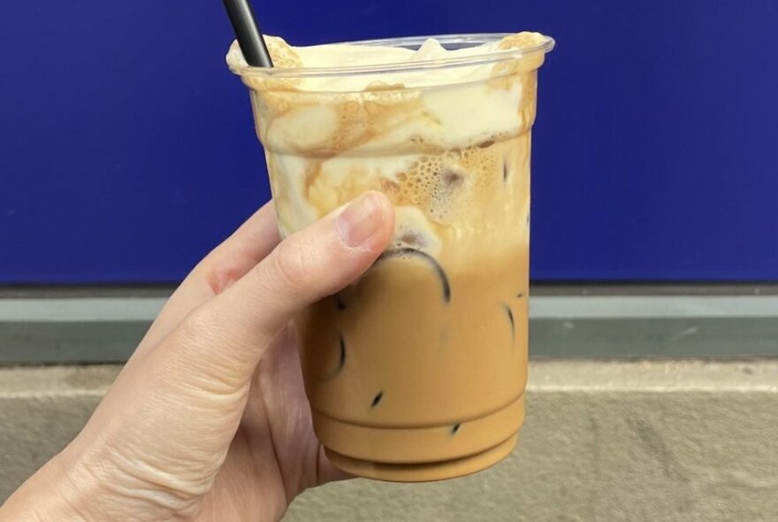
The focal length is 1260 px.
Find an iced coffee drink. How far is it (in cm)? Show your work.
Pixel: (444, 249)
Edge pixels: (394, 40), (430, 479)
Apparent size = sqrt((430 - 394)^2 + (479 - 40)^2) = 440 px
Real size ≈ 13.5 cm
Distance from the camera = focal length * real size / apparent size = 1260 * 13.5 / 440 = 38.7 cm
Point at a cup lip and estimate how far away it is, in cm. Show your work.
Pixel: (406, 65)
Edge pixels: (231, 70), (554, 43)
Apparent size = sqrt((554 - 231)^2 + (70 - 43)^2) = 324 px
Real size ≈ 9.5 cm
Distance from the camera = focal length * real size / apparent size = 1260 * 9.5 / 324 = 36.9 cm
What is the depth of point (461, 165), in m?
0.37
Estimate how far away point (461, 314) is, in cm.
38.7
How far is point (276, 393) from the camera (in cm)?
51.3
